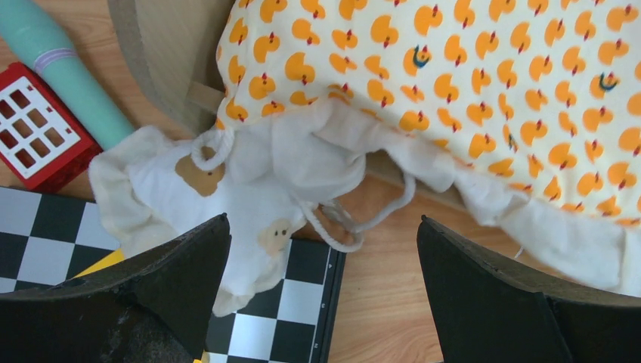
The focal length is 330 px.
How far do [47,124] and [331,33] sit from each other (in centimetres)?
26.0

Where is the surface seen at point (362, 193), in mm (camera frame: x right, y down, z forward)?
(38, 10, 345)

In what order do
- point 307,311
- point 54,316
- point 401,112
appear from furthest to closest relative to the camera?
point 307,311 → point 401,112 → point 54,316

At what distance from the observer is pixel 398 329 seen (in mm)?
337

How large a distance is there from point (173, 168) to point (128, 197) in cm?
5.2

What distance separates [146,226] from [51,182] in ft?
0.373

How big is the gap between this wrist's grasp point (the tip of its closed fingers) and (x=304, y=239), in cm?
15.4

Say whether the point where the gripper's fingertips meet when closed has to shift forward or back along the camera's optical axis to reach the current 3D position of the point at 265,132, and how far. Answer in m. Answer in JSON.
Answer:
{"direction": "forward", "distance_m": 0.066}

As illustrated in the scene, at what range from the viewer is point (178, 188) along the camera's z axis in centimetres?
23.5

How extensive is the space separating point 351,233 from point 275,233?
10.9 cm

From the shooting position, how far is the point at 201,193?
23.4 cm

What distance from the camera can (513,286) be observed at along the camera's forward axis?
75mm

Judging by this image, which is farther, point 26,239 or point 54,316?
point 26,239

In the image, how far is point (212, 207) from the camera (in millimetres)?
234

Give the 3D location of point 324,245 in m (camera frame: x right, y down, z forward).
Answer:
(-0.002, 0.056, 0.298)

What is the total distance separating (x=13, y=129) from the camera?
27.5 centimetres

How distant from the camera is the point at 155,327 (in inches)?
3.29

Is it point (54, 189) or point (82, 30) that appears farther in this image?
point (82, 30)

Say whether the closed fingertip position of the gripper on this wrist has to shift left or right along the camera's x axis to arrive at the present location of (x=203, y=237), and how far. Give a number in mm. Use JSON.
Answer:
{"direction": "left", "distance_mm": 42}

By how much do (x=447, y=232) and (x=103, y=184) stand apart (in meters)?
0.248

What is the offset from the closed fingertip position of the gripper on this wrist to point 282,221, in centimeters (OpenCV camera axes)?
(-3.1, 1.0, 9.2)

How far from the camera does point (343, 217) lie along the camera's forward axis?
1.053 feet

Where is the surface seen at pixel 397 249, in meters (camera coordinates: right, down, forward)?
(0.075, 0.069, 0.344)

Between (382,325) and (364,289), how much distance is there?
0.137 ft

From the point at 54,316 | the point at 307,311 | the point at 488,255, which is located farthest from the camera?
the point at 307,311

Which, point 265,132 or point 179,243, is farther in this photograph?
point 265,132

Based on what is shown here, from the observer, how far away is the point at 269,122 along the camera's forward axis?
0.214m
